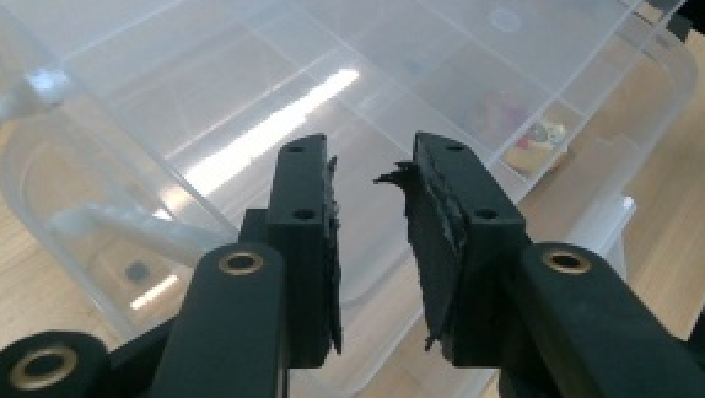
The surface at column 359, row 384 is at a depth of 10.5in.
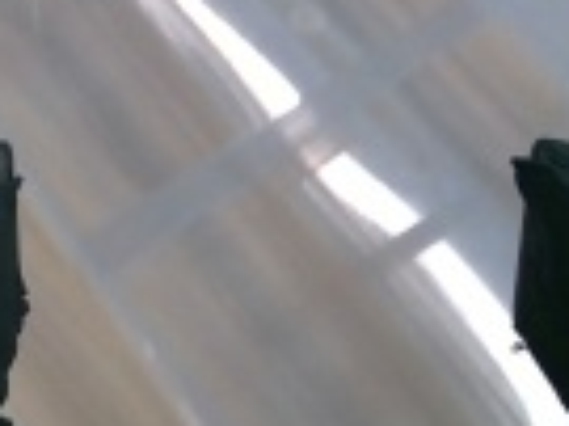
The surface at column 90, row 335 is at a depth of 11.8in.
